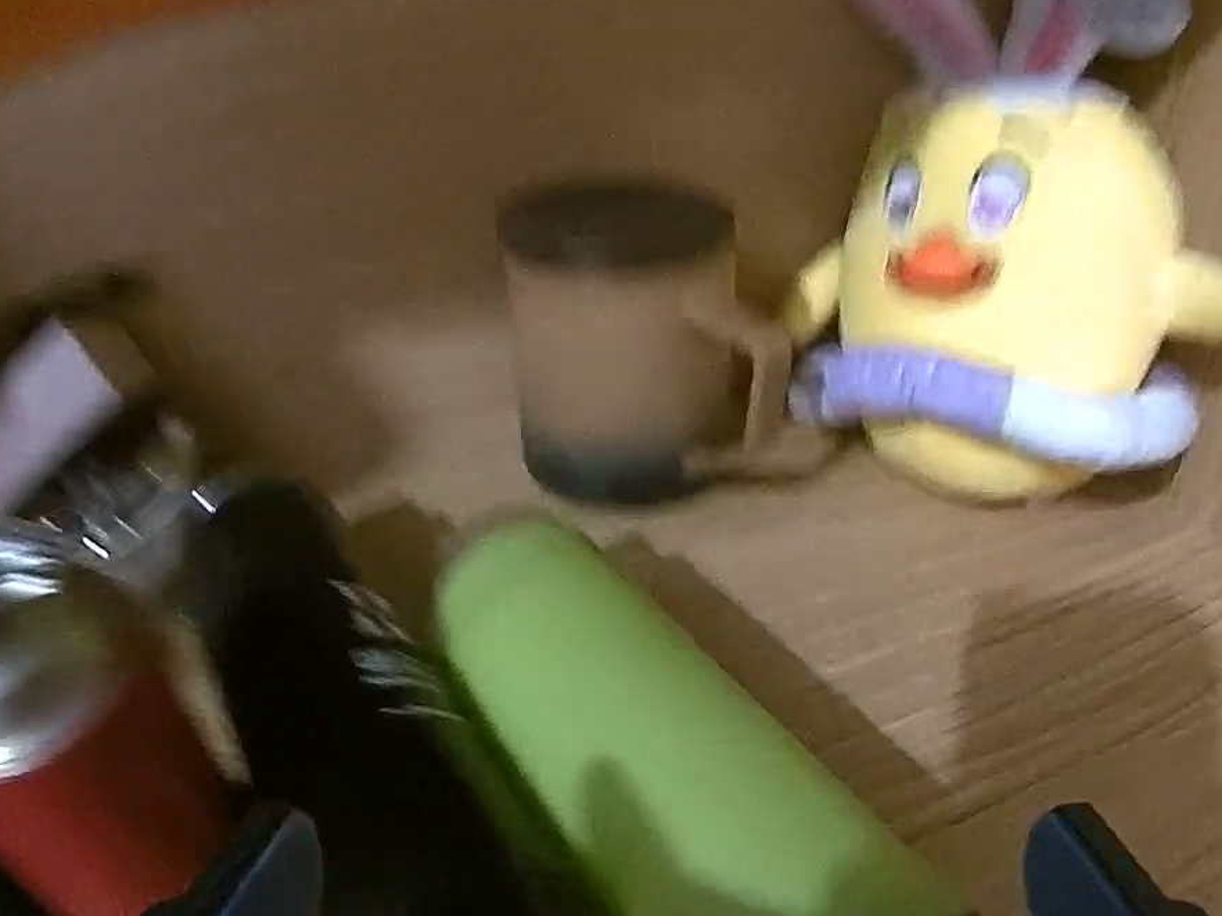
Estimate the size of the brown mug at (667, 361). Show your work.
Real span: about 12.9 cm
Edge pixels: (647, 181), (682, 494)
Span in pixels = sqrt((682 - 647)^2 + (494 - 181)^2) = 315 px
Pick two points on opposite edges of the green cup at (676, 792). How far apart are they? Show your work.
Real span: about 5.6 cm
Edge pixels: (584, 870), (768, 715)
Span in pixels = sqrt((768 - 584)^2 + (870 - 715)^2) = 241 px
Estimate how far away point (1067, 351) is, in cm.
27.7
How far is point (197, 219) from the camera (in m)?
0.283
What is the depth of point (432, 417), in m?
0.381
